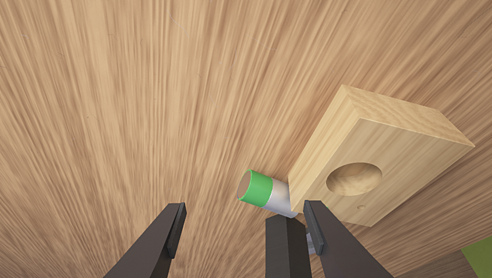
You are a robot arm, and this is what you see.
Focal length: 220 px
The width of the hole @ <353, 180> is 4cm.
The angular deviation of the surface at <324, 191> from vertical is 90°.
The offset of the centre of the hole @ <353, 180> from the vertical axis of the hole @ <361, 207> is 4cm.
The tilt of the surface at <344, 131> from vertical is 1°.
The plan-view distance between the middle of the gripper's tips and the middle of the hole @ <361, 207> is 12cm.
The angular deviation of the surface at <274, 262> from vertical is 0°.
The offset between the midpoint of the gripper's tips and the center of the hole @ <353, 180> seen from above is 9cm.
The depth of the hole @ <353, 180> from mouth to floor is 2cm.
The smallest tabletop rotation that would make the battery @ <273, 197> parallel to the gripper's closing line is 27°.
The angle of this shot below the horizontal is 49°.
